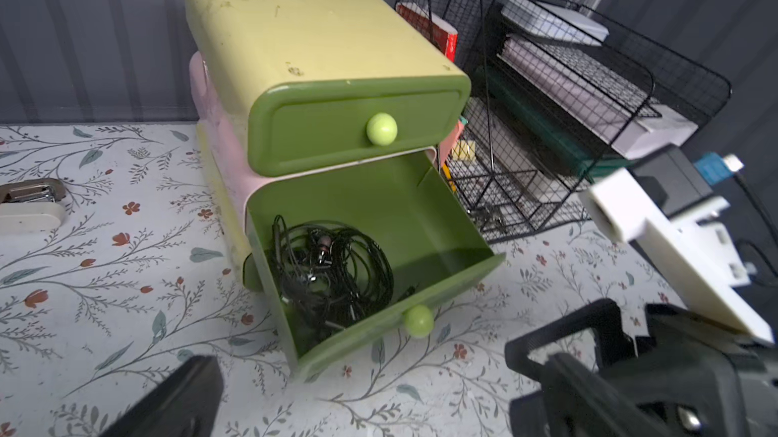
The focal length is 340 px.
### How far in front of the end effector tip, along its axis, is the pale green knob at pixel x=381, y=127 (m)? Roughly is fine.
0.19m

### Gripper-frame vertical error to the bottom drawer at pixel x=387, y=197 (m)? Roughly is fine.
Down 0.10m

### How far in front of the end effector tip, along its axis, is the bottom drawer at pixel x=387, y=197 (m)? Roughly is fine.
0.26m

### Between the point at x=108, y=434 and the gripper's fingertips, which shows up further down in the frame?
The point at x=108, y=434

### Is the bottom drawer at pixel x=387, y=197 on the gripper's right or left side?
Right

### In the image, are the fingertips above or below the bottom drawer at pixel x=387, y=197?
Below

